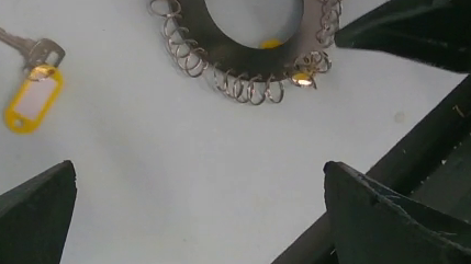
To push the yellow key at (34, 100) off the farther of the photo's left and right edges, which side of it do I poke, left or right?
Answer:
left
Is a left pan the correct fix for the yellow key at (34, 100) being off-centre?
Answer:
yes
